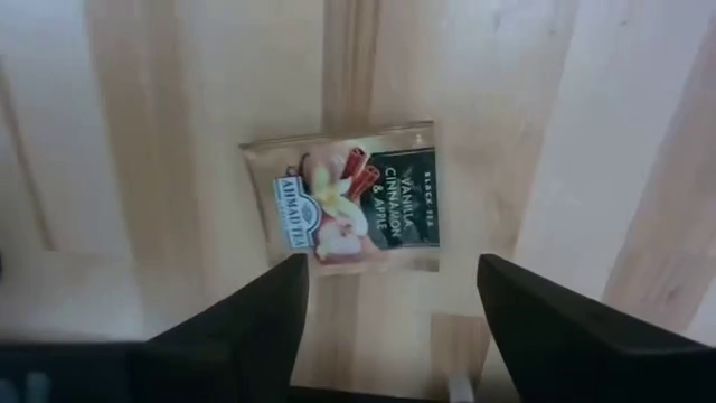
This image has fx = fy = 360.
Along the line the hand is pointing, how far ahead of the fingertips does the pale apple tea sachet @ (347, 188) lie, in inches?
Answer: About 1.7 in.
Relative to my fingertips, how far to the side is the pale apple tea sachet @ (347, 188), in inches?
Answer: Left: 0.6 in.
